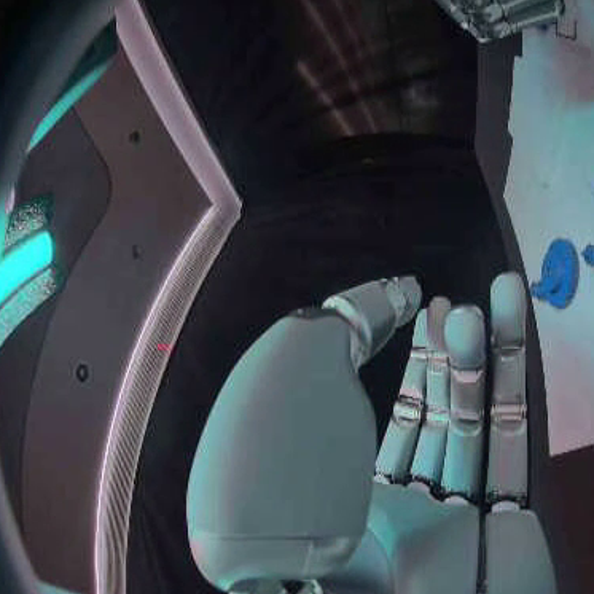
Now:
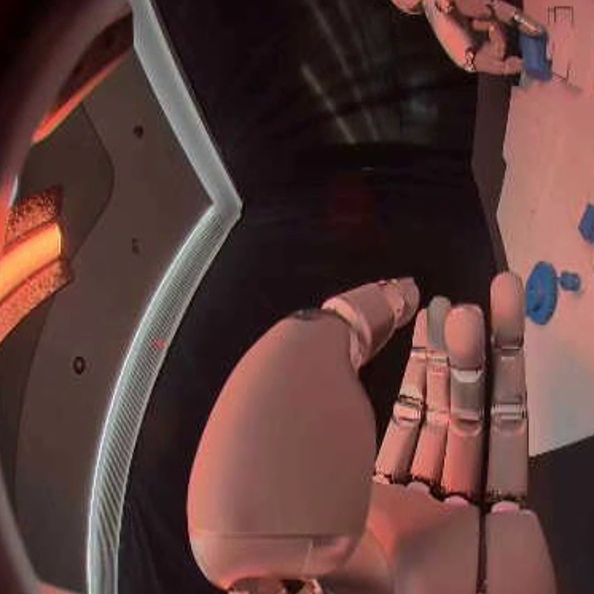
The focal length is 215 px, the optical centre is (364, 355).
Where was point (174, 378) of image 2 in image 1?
[177, 382]
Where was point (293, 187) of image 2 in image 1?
[293, 184]
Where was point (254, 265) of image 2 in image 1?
[254, 264]
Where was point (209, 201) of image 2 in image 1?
[208, 202]
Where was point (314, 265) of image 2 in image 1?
[315, 261]
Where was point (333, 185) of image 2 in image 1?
[333, 180]
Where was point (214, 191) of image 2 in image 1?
[213, 193]
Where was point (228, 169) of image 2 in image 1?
[227, 170]
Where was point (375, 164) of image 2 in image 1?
[375, 157]
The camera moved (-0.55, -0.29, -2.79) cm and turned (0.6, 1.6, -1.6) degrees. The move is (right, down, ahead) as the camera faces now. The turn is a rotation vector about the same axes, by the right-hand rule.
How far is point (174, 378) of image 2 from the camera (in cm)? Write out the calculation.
Same point in image 1: (177, 382)
Lens distortion: too large to triangulate
Depth by eye ≈ 99.4 cm
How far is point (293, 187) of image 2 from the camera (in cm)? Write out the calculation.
Same point in image 1: (293, 184)
Lens distortion: too large to triangulate
Depth by eye ≈ 131.7 cm
